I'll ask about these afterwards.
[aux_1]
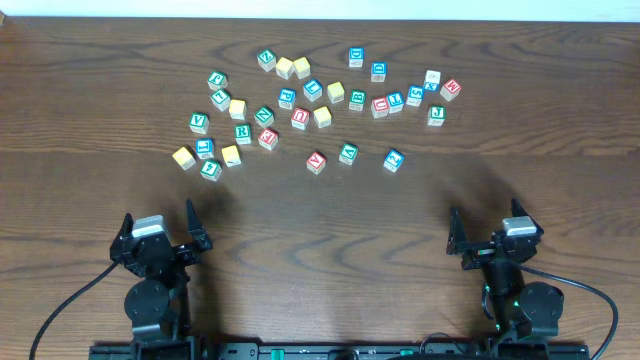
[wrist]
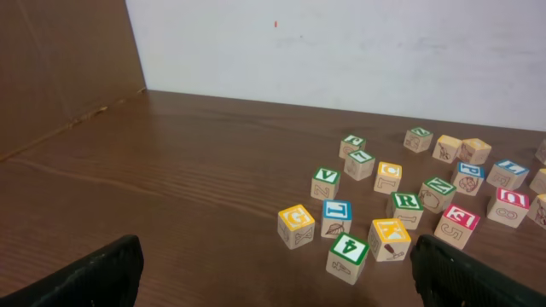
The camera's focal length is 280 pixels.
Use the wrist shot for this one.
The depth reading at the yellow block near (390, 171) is 14.3 inches.
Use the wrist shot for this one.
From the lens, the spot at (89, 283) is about 2.7 inches away.
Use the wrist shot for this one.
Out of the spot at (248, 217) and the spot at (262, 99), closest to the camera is the spot at (248, 217).
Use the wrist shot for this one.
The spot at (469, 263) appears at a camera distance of 2.8 inches.
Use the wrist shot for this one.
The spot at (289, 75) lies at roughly 23.6 inches from the camera.
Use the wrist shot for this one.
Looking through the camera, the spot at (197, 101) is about 25.4 inches away.
